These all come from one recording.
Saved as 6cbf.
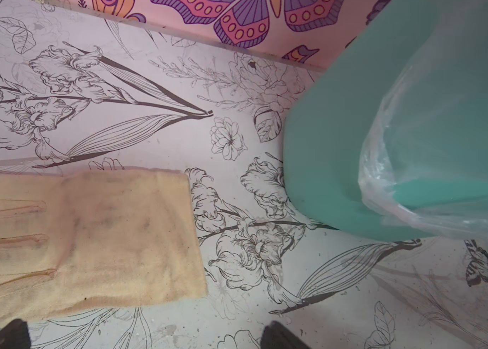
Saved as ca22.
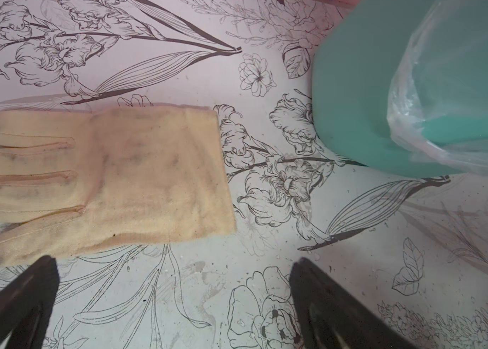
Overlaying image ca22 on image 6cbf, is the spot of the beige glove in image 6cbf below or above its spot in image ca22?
below
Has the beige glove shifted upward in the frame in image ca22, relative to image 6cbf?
yes
